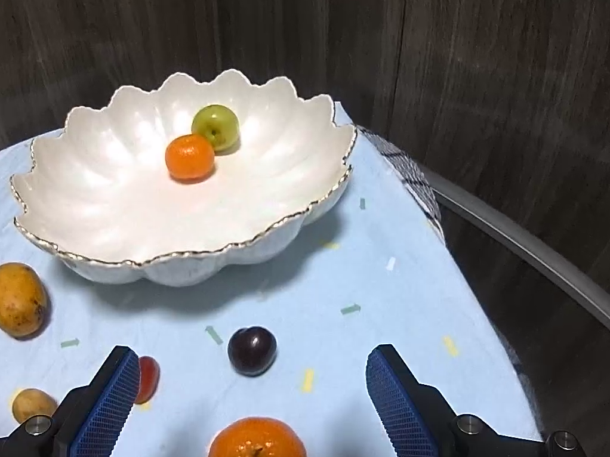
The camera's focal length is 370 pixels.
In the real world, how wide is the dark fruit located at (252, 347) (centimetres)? ~2.7 centimetres
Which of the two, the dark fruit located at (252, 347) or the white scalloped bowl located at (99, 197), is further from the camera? the white scalloped bowl
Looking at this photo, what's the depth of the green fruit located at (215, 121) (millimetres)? ~334 millimetres
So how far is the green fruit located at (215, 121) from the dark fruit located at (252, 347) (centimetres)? ~22.7 centimetres
